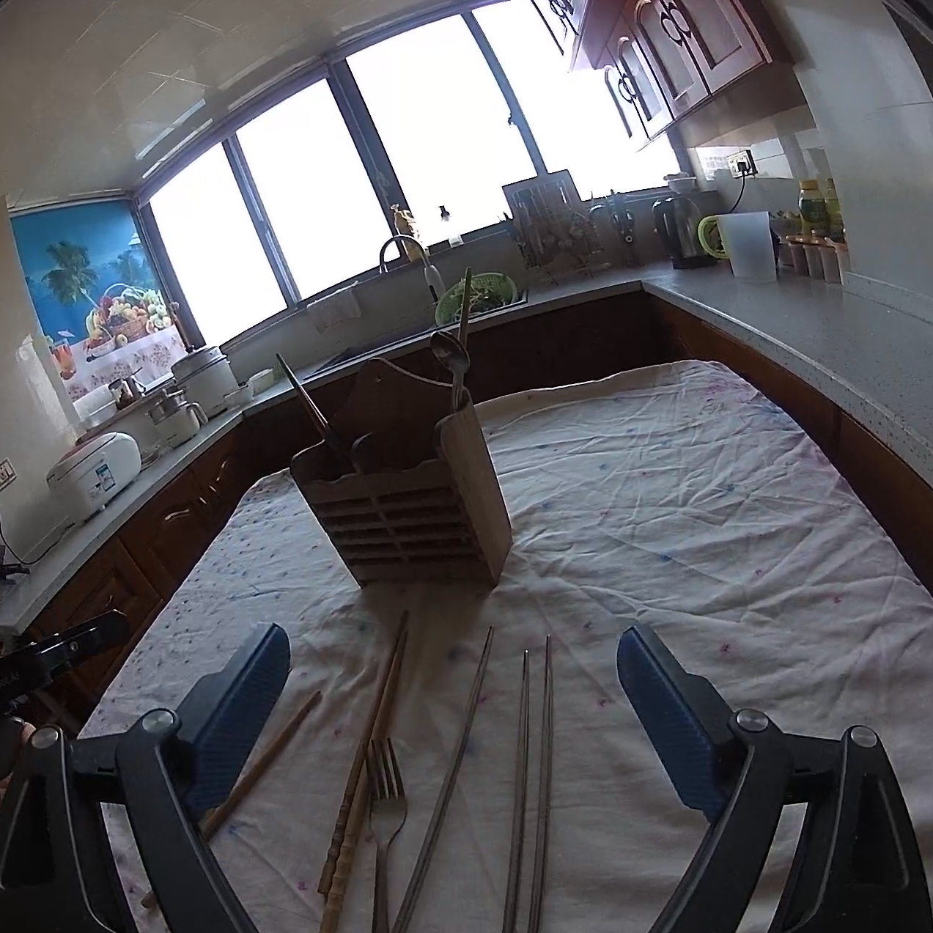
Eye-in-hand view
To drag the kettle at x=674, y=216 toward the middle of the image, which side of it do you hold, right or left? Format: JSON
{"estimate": "left"}

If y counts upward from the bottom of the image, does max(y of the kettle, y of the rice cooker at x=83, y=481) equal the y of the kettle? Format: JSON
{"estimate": "yes"}

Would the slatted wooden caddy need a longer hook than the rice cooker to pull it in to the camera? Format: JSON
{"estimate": "no"}

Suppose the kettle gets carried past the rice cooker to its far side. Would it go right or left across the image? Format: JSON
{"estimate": "left"}

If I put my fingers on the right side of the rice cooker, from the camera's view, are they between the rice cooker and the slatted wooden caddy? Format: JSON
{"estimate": "yes"}

